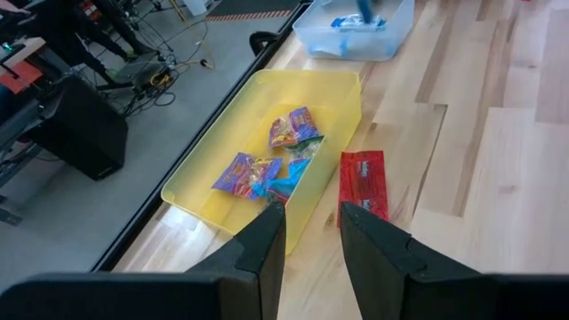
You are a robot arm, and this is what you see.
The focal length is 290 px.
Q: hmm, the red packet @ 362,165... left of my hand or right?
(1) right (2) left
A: (1)
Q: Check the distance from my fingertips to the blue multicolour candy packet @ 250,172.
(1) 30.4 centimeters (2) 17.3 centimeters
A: (1)
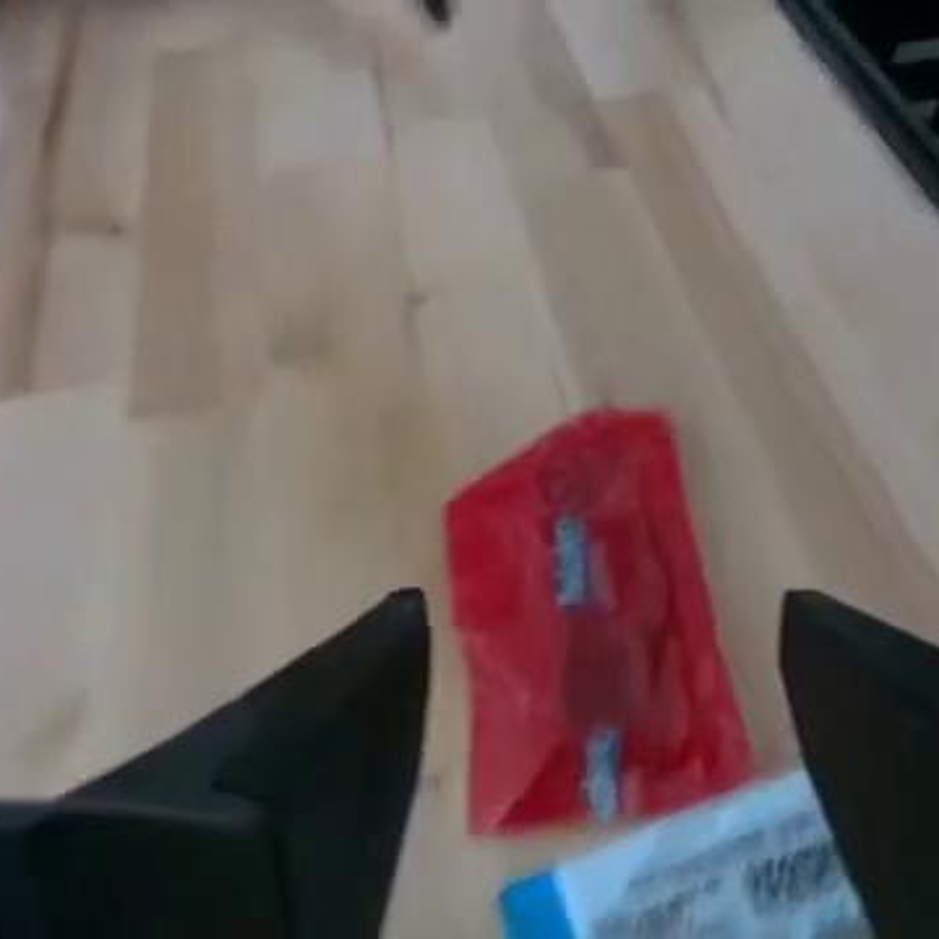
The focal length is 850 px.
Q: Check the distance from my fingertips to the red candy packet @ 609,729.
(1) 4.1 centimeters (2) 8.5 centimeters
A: (2)
